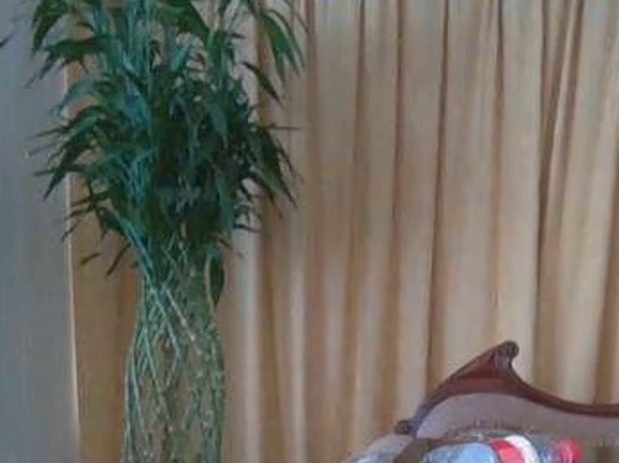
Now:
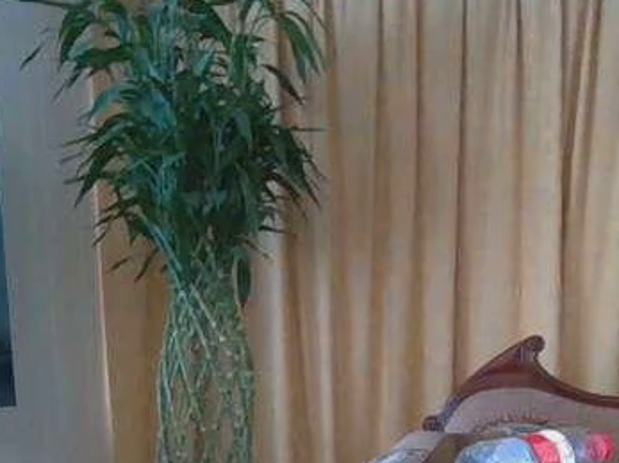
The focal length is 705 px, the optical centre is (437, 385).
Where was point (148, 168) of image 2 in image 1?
[121, 162]
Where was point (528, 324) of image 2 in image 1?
[503, 330]
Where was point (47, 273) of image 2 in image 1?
[15, 266]
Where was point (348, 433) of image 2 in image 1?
[320, 436]
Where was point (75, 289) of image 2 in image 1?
[44, 283]
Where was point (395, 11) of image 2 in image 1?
[376, 13]
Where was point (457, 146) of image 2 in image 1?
[436, 150]
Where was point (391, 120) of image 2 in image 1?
[370, 122]
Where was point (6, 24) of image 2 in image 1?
out of view
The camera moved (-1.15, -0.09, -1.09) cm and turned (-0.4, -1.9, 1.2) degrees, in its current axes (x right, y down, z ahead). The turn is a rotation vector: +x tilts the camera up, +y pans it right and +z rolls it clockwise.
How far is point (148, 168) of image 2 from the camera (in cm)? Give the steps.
Match in image 1: (121, 162)
Lens distortion: small
With the camera's turn undone = (121, 162) rotated by (0.4, 1.9, -1.2) degrees = (143, 166)
Parallax in x = 143 - 148 = -5 px, too small to triangulate
Depth ~ 200.0 cm
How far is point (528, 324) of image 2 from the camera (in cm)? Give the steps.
Match in image 1: (503, 330)
Lens distortion: small
With the camera's turn undone = (503, 330) rotated by (0.4, 1.9, -1.2) degrees = (525, 323)
Parallax in x = 525 - 528 = -3 px, too small to triangulate
Depth ~ 265.7 cm
